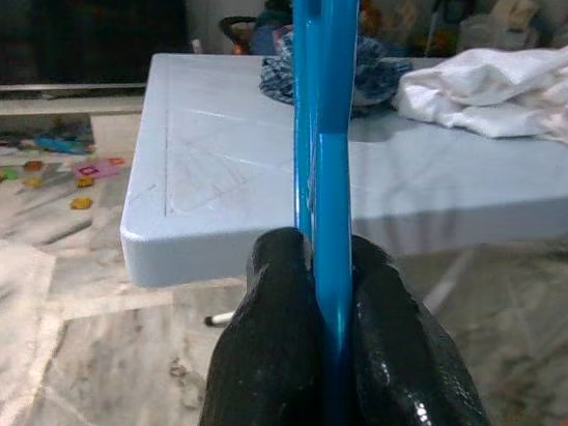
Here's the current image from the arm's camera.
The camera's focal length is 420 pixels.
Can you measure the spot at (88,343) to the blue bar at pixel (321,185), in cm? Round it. 122 cm
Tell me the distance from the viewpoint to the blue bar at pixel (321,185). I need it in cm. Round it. 8 cm
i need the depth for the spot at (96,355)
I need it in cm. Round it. 109 cm
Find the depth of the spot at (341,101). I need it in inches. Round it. 3 in
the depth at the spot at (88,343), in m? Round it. 1.12 m
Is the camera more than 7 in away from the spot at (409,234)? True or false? true
